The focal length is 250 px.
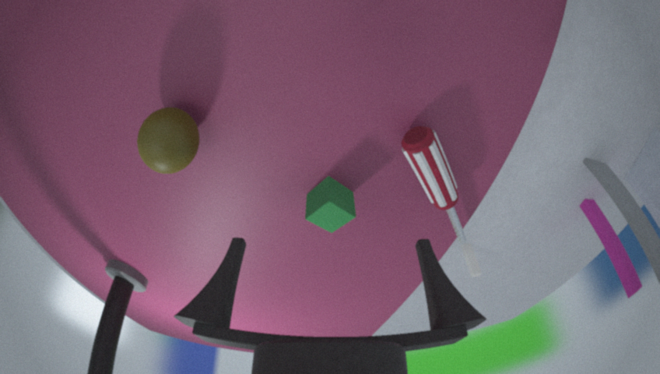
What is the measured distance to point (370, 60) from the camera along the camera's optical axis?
12.8 centimetres

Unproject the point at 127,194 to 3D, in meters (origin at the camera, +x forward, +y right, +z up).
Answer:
(0.197, -0.209, -0.008)

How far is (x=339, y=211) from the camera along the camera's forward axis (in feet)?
0.57

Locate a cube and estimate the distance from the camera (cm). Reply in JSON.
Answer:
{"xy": [330, 205], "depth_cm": 17.1}

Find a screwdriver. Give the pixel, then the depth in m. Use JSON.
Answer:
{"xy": [433, 171], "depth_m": 0.155}

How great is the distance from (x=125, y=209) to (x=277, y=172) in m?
0.20

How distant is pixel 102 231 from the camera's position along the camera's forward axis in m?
0.25

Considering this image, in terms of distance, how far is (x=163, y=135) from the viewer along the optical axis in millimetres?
116

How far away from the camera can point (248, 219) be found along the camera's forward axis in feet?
0.73

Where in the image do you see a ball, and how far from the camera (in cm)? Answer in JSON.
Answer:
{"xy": [168, 140], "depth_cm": 11.8}

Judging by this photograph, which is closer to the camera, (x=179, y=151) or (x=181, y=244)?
(x=179, y=151)

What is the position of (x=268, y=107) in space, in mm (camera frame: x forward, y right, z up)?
(147, -38, 49)

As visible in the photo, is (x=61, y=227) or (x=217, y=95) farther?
(x=61, y=227)

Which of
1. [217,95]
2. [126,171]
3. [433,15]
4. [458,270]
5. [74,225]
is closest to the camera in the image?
[433,15]

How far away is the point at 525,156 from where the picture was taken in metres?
0.96

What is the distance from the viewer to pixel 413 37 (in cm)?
11.7

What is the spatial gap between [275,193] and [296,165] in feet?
0.12

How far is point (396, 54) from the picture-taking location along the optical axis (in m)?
0.12

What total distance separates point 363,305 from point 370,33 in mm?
393

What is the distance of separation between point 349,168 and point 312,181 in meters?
0.03
